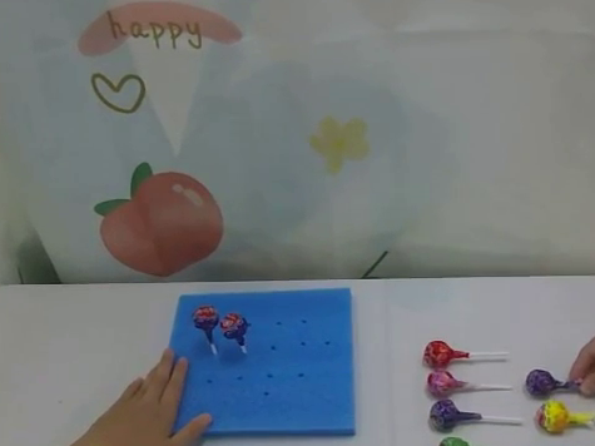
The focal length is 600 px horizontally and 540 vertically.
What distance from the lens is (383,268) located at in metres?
0.754

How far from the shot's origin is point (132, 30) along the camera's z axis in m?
0.612

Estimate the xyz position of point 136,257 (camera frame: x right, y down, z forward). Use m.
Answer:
(-0.204, 0.050, 0.762)

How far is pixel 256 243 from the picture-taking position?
776mm

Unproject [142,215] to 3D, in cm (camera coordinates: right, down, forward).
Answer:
(-18.7, -0.9, 73.6)

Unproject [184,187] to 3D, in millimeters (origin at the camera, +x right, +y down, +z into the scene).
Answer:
(-136, -46, 734)

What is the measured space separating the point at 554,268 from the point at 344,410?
33.0cm

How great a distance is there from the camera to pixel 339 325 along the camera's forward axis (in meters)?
0.622

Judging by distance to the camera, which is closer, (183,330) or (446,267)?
(183,330)

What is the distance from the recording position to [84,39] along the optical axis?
61.6 cm

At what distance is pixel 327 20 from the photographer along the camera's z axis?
56.2 cm

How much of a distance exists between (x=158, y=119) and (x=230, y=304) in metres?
0.240

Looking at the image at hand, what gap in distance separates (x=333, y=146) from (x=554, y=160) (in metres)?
0.223

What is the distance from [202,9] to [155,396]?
0.400 meters

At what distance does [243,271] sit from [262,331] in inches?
8.39

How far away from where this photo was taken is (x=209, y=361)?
1.927ft

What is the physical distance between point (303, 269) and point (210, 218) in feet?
0.458

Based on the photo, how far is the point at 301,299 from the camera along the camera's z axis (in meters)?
0.661

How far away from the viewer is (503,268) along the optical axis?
0.721 meters
